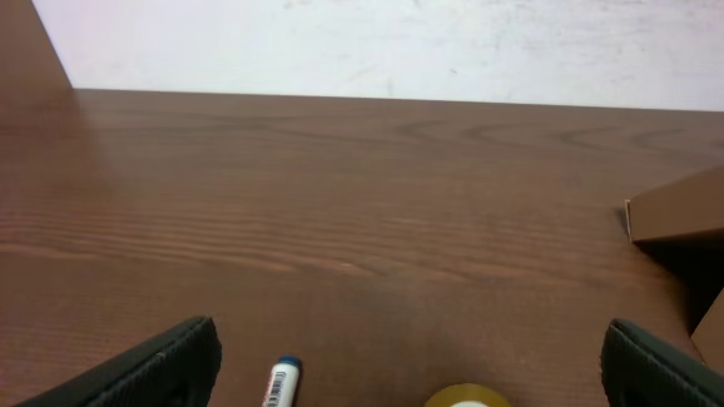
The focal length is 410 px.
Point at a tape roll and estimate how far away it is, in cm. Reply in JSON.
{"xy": [466, 402], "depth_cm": 21.4}
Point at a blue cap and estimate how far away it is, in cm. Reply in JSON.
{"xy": [288, 360], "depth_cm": 24.0}
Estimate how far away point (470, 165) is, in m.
0.442
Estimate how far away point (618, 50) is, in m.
0.503
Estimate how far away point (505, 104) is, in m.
0.570
